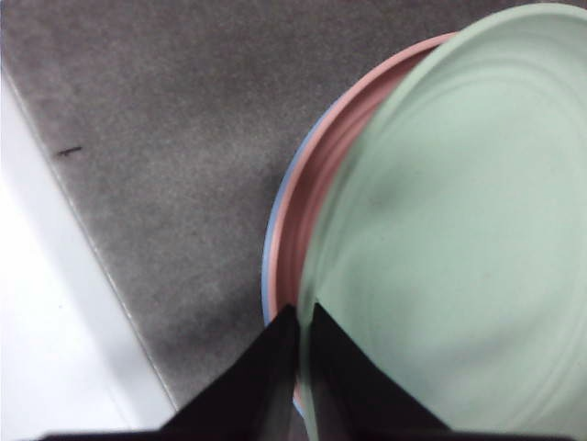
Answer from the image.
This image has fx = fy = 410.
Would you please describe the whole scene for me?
A stack of round dishes sits on a dark grey surface, with a pale green one on top, a pink one below it and a blue rim showing underneath. A white area runs along the left side. Dark, blurry gripper fingers are visible at the bottom edge.
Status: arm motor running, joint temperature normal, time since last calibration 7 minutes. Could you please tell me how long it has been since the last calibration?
7 minutes
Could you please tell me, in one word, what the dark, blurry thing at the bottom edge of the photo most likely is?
Gripper
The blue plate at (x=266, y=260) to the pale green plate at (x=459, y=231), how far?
About 7.5 cm.
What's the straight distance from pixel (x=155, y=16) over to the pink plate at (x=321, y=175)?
About 9.2 cm.
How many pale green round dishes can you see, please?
Just one
